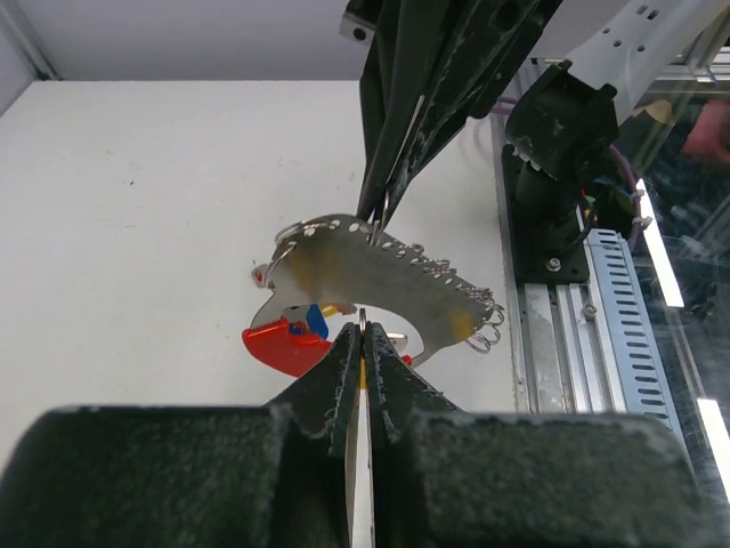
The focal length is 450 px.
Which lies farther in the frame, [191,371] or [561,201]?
[561,201]

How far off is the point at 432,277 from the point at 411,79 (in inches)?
3.07

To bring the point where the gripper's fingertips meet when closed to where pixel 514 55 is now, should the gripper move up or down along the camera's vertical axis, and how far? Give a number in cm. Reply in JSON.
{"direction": "up", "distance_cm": 10.8}

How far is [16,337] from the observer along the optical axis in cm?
43.0

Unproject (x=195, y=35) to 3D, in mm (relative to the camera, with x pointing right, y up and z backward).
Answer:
(-259, 369, -674)

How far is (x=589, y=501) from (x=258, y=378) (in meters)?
0.387

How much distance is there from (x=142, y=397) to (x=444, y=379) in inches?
10.39

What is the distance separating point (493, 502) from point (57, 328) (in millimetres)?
511

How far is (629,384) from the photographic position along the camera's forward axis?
37.5 centimetres

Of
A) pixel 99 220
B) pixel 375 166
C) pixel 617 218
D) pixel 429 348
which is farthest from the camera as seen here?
pixel 99 220

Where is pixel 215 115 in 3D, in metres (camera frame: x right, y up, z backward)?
(-0.209, 0.225, -0.617)

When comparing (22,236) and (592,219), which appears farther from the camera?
(22,236)

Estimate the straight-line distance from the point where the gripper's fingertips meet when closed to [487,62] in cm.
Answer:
10.0

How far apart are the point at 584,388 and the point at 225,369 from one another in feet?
1.025

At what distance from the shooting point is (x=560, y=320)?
0.419 meters

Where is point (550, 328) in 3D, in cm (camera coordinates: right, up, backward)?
(17.0, -4.6, -41.0)

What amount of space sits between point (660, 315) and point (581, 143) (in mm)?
180

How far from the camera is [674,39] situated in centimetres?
34.8

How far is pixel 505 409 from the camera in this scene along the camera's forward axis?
1.207 ft

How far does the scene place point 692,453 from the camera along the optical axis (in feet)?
1.112

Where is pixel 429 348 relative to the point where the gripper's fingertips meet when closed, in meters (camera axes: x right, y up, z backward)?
(0.032, -0.017, -0.075)

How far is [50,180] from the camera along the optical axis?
559 millimetres

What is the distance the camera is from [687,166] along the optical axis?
1.712 feet

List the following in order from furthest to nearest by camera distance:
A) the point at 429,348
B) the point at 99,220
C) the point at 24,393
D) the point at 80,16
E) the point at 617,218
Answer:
1. the point at 80,16
2. the point at 99,220
3. the point at 617,218
4. the point at 24,393
5. the point at 429,348

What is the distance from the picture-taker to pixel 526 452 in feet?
0.105

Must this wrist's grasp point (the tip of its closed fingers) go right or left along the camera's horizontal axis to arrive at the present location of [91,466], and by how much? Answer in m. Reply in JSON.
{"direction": "left", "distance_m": 0.020}

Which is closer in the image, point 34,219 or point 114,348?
point 114,348
